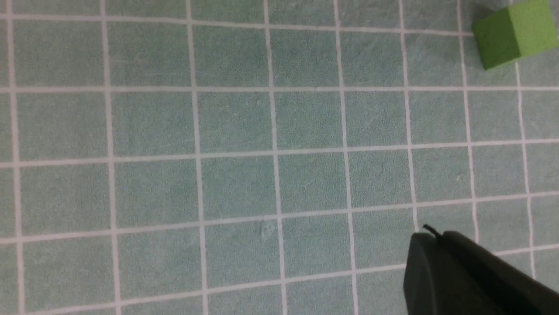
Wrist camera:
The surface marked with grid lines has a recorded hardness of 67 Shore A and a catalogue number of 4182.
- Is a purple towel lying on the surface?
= No, it is not.
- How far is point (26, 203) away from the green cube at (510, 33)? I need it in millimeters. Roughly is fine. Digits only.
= 306
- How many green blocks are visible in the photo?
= There is one green block visible.
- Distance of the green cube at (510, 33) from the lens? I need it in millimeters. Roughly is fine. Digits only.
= 258
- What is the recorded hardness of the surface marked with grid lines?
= The recorded hardness of the surface is 67 Shore A.
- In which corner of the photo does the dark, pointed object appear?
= The dark, pointed object appears in the lower right corner.
